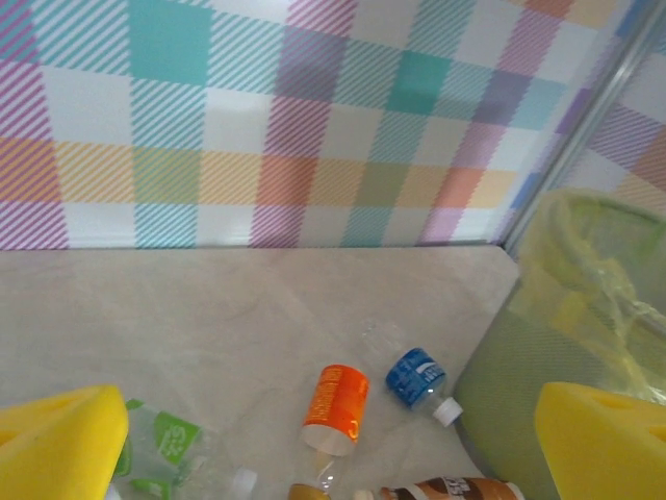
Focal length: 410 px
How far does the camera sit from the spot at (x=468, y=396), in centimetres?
48.0 cm
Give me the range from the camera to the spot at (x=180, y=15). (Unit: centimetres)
45.3 cm
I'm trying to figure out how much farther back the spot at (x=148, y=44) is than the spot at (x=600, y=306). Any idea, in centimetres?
16.2 cm
